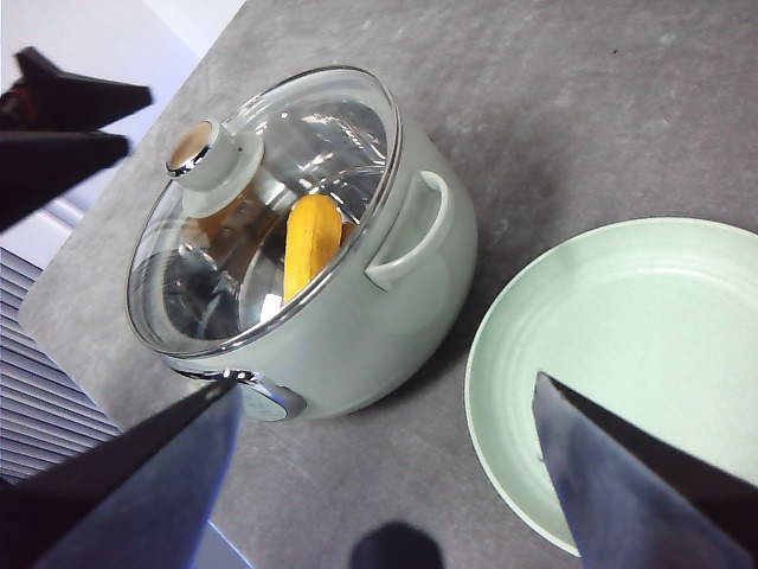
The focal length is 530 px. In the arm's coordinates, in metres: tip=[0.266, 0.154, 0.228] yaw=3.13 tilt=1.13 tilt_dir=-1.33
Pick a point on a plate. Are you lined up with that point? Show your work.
Plate: at (628, 344)
Going straight down, the gripper lands at: (578, 566)
Error right in the picture ≈ 0.058 m
Error up in the picture ≈ 0.112 m
Picture right, in the arm's axes = (cos(yaw), sin(yaw)) = (cos(3.13), sin(3.13)) = (-1.000, 0.012)
Picture up, in the arm's axes = (-sin(yaw), cos(yaw)) = (-0.012, -1.000)
Move = error right * picture right + error up * picture up = 0.058 * (-1.000, 0.012) + 0.112 * (-0.012, -1.000) = (-0.059, -0.111) m
New position = tip + move = (0.266, 0.154) + (-0.059, -0.111) = (0.207, 0.043) m
Length of the move = sqrt((-0.059)^2 + (-0.111)^2) = 0.126 m
Lined up (within 0.02 m)? 0.126 >= 0.02, so no
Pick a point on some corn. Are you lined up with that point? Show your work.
Corn: at (310, 243)
Going straight down, the gripper lands at: (578, 566)
Error right in the picture ≈ -0.130 m
Error up in the picture ≈ 0.212 m
Picture right, in the arm's axes = (cos(yaw), sin(yaw)) = (cos(3.13), sin(3.13)) = (-1.000, 0.012)
Picture up, in the arm's axes = (-sin(yaw), cos(yaw)) = (-0.012, -1.000)
Move = error right * picture right + error up * picture up = -0.130 * (-1.000, 0.012) + 0.212 * (-0.012, -1.000) = (0.127, -0.214) m
New position = tip + move = (0.266, 0.154) + (0.127, -0.214) = (0.393, -0.060) m
Length of the move = sqrt(0.127^2 + (-0.214)^2) = 0.249 m
Lined up (within 0.02 m)? 0.249 >= 0.02, so no
